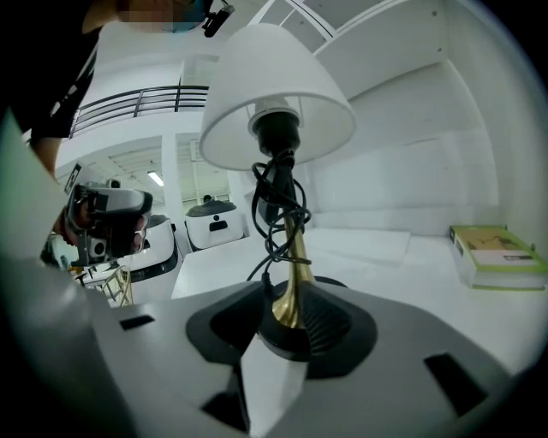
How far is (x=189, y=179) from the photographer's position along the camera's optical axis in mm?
3532

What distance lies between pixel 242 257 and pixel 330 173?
48.3cm

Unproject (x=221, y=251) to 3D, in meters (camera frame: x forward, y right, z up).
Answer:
(0.540, -0.240, -0.151)

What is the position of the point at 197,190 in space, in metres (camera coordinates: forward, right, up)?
(3.826, -2.556, 0.886)

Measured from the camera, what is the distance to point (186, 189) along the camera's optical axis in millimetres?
3579

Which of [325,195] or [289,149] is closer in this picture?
[289,149]

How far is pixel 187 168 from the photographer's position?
119.26 inches

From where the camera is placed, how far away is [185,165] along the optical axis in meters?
2.892

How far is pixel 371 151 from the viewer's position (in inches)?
13.81

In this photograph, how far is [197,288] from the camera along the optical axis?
252mm

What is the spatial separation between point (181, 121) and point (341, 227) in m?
2.719

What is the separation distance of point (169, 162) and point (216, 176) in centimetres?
246.6

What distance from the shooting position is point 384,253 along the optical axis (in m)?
0.237

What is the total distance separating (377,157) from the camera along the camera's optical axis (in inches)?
13.40

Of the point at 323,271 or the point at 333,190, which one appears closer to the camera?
the point at 323,271

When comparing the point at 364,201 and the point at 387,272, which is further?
the point at 364,201

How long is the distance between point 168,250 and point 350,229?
1.284m
